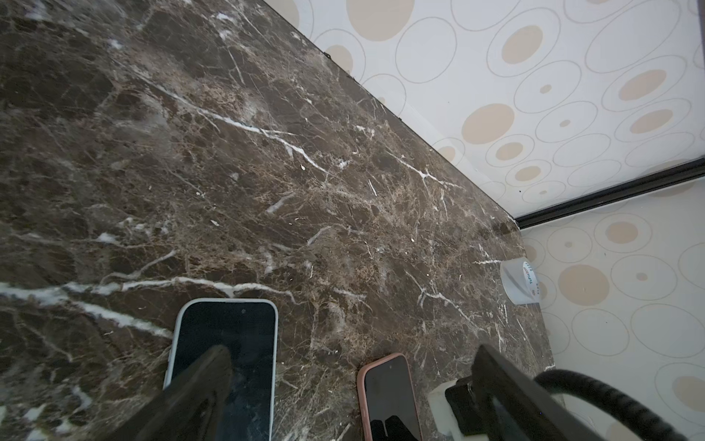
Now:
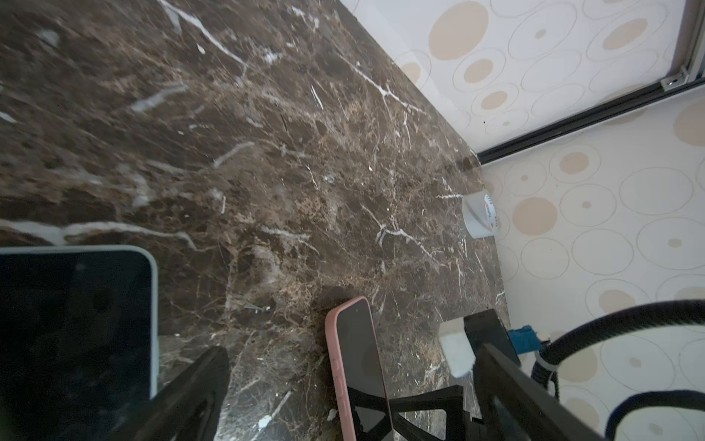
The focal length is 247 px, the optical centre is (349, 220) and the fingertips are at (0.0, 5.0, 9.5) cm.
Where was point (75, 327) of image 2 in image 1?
[241, 349]
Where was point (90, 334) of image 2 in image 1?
[247, 355]
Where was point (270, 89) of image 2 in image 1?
[341, 187]
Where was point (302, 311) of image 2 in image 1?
[360, 357]
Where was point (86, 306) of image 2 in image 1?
[244, 336]
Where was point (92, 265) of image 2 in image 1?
[248, 310]
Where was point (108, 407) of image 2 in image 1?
[250, 403]
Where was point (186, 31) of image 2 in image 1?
[295, 158]
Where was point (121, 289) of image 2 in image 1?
[260, 327]
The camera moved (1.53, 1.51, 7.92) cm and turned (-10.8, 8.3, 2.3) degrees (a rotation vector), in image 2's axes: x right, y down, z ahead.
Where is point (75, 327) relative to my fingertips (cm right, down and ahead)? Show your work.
Match in image 1: (241, 349)
Lens distortion: small
Corrected for the turn = (241, 349) rotated by (10.8, -8.3, -2.3) degrees = (211, 306)
Disparity in x = 211 − 75 = 136 px
Pixels from centre = 211 − 349 = -138 px
Depth = (focal length × move right − pixels from centre × move ahead) ÷ disparity = (247 × 1.53 − (-138) × 7.92) ÷ 136 = (377.91 − (-1092.96)) ÷ 136 = 1470.87 ÷ 136 = 10.8 cm
Right of the camera ≈ -12.1 cm
Down from the camera ≈ 4.4 cm
From the fingertips = (right, down, depth) − fingertips = (-12.1, 4.4, 10.8) − (0.0, 5.0, 9.5) = (-12.1, -0.6, 1.3) cm
If I closed now, would that point be between the fingertips? no
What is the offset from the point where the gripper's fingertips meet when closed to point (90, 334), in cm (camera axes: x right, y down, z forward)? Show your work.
Match in image 1: (247, 355)
Lens distortion: small
Corrected for the turn = (247, 355) rotated by (10.8, -8.3, -2.3) degrees = (218, 311)
Disparity in x = 218 − 90 = 128 px
Pixels from centre = 218 − 349 = -131 px
Depth = (focal length × move right − pixels from centre × move ahead) ÷ disparity = (247 × 1.53 − (-131) × 7.92) ÷ 128 = (377.91 − (-1037.52)) ÷ 128 = 1415.43 ÷ 128 = 11.1 cm
Right of the camera ≈ -11.7 cm
Down from the camera ≈ 4.8 cm
From the fingertips = (right, down, depth) − fingertips = (-11.7, 4.8, 11.1) − (0.0, 5.0, 9.5) = (-11.7, -0.2, 1.6) cm
If I closed now, would that point be between the fingertips? no
